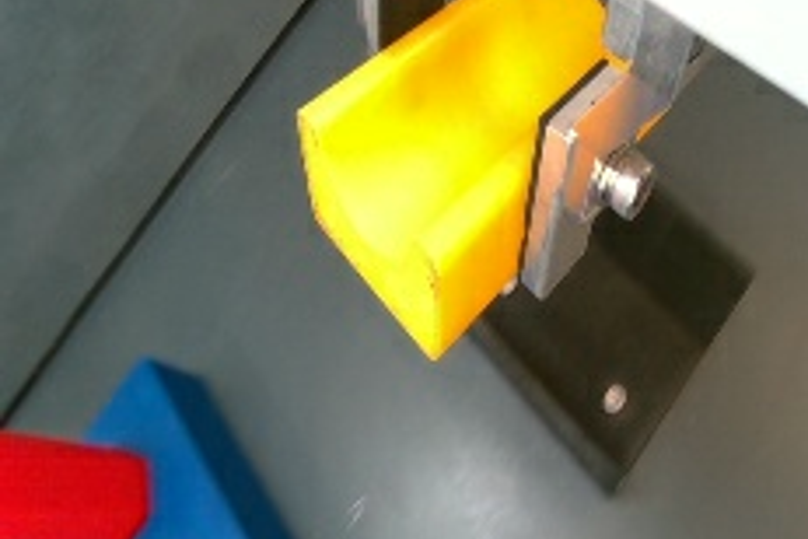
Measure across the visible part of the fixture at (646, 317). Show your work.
Actual span ≈ 11.0 cm
Edges: (537, 411), (727, 250)
Span in pixels = √((727 − 537)² + (411 − 250)²) = 249 px
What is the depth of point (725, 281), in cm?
26.4
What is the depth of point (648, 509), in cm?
28.0
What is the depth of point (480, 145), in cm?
14.3
